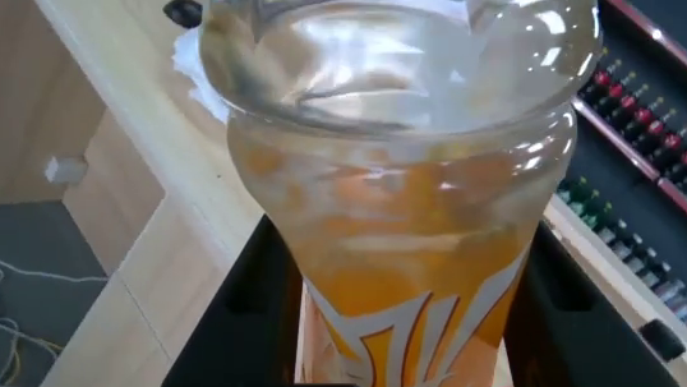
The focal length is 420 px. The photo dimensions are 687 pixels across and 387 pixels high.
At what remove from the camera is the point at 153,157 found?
403 millimetres

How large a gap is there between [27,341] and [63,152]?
54.0 cm

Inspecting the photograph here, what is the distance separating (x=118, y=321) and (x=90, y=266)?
1.028m

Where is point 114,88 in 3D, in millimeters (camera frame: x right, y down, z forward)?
(-230, -105, 429)

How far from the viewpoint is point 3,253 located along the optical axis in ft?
4.084

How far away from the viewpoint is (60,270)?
1.298 m

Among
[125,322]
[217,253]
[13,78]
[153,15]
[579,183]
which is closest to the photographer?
[217,253]

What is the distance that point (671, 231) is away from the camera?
6.078 feet

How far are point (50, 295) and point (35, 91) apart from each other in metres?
0.576

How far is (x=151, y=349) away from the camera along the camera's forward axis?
1.480ft

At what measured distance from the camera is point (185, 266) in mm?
399

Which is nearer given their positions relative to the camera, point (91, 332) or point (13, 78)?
point (91, 332)

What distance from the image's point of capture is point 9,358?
1.080 metres

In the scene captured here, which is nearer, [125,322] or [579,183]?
[125,322]

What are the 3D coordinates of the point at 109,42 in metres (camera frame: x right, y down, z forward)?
(-0.260, -0.167, 0.477)

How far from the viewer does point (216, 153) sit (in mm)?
460

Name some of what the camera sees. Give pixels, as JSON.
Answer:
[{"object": "orange drink bottle", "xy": [400, 217]}]

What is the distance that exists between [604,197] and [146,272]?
211.5 centimetres
